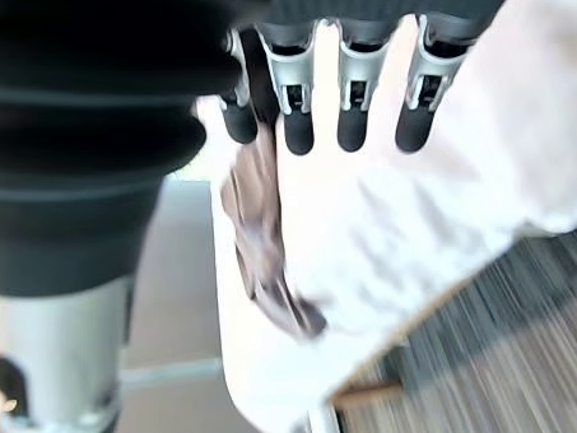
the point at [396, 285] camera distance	553mm.
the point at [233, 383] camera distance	1037mm.
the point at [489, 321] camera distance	997mm.
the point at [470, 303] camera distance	1061mm.
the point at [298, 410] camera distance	1111mm.
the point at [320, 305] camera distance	606mm.
